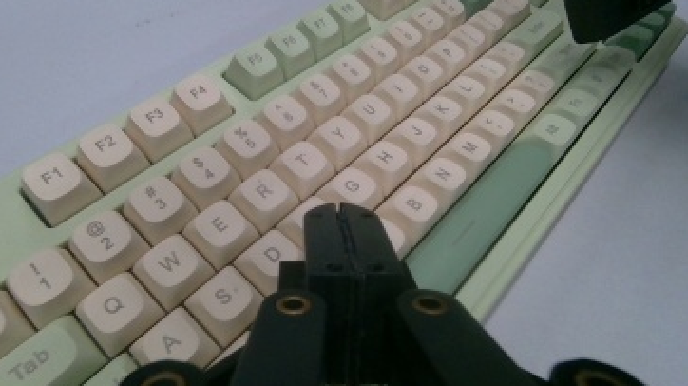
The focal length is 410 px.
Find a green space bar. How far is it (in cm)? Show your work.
Location: (455, 246)
Endpoints: (462, 198), (502, 230)
Size in pixels = √((502 - 462)² + (230 - 198)²) = 51 px
Actual size ≈ 1.7 cm
Distance from the camera = focal length · actual size / size in pixels = 410 · 1.7 / 51 = 13.7 cm
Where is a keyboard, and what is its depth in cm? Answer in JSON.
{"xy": [420, 105], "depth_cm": 17.4}
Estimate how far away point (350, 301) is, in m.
0.079
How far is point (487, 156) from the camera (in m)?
0.154
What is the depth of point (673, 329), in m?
0.150
